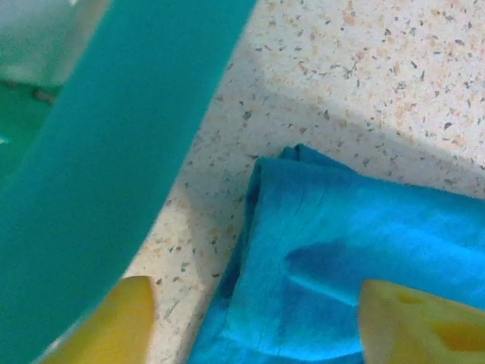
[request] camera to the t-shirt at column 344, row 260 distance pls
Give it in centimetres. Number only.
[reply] 11.4
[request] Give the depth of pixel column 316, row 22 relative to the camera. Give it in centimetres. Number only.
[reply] 15.1
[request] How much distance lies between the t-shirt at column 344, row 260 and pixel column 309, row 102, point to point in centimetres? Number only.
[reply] 6.7
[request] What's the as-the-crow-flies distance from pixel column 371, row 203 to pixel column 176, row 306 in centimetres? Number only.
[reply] 7.9
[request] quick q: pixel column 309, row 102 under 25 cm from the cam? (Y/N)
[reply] Y.
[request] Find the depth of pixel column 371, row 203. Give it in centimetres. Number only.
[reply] 10.9
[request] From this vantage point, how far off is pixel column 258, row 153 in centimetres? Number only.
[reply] 14.5
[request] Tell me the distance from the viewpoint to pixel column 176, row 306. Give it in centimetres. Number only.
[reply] 13.7
